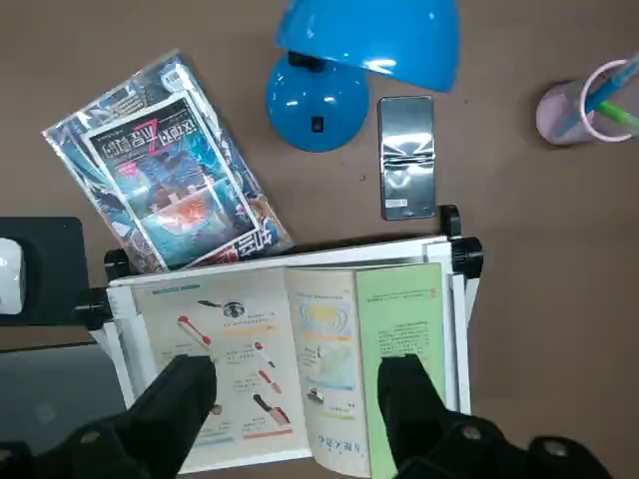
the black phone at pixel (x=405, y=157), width I'd say 7.7 cm.
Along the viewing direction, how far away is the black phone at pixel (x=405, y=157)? Looks like 53.6 cm.
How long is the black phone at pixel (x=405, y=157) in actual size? Around 16.9 cm, longest side.
